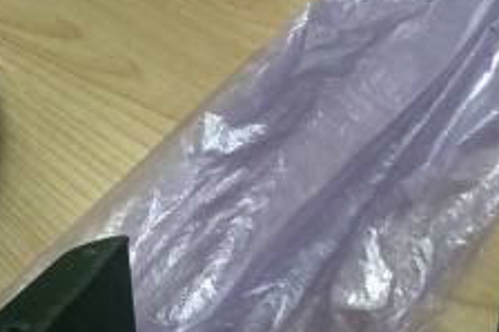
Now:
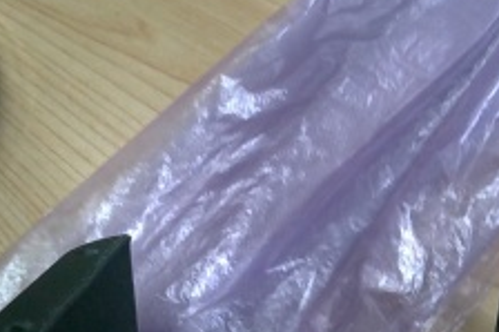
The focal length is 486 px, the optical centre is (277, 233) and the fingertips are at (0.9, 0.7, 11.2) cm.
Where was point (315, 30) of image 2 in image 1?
[292, 67]
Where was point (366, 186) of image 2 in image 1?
[333, 214]
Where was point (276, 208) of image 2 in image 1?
[256, 236]
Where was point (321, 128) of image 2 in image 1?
[297, 159]
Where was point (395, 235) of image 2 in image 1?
[362, 257]
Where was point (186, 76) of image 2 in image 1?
[174, 114]
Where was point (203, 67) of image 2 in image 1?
[190, 105]
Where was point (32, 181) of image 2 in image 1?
[35, 216]
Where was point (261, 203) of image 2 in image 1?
[242, 231]
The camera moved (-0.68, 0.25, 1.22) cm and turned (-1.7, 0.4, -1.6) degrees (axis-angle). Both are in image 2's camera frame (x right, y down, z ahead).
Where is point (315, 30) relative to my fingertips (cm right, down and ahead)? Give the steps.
Same point in image 1: (292, 67)
Lens distortion: small
Corrected for the turn = (292, 67) rotated by (1.7, -0.4, 1.6) degrees = (294, 51)
Parallax in x = 294 - 315 = -21 px
Pixels from centre = 294 - 277 = 17 px
Depth = (focal length · move right - pixels from centre · move ahead) / parallax = (486 · (-0.68) - 17 · 1.22) / (-21) = (-330.48 - 20.74) / (-21) = -351.22 / (-21) = 16.7 cm
Right of the camera = (x - centre x) · depth / focal length = (315 - 277) · 16.7 / 486 = 1.3 cm
Down from the camera = (y - centre y) · depth / focal length = (30 - 233) · 16.7 / 486 = -7.0 cm
From the fingertips = (right, down, depth) - fingertips = (1.3, -7.0, 16.7) - (0.9, 0.7, 11.2) = (0.4, -7.7, 5.5) cm
Between the fingers? no
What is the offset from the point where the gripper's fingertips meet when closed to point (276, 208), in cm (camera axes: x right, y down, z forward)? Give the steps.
Same point in image 1: (256, 236)
Lens distortion: small
Corrected for the turn = (256, 236) rotated by (1.7, -0.4, 1.6) degrees = (253, 221)
Parallax in x = 253 - 276 = -23 px
Pixels from centre = 253 - 277 = -24 px
Depth = (focal length · move right - pixels from centre · move ahead) / parallax = (486 · (-0.68) - (-24) · 1.22) / (-23) = (-330.48 - (-29.28)) / (-23) = -301.2 / (-23) = 13.1 cm
Right of the camera = (x - centre x) · depth / focal length = (276 - 277) · 13.1 / 486 = 0.0 cm
Down from the camera = (y - centre y) · depth / focal length = (208 - 233) · 13.1 / 486 = -0.7 cm
From the fingertips = (right, down, depth) - fingertips = (0.0, -0.7, 13.1) - (0.9, 0.7, 11.2) = (-0.9, -1.4, 1.9) cm
Between the fingers? no
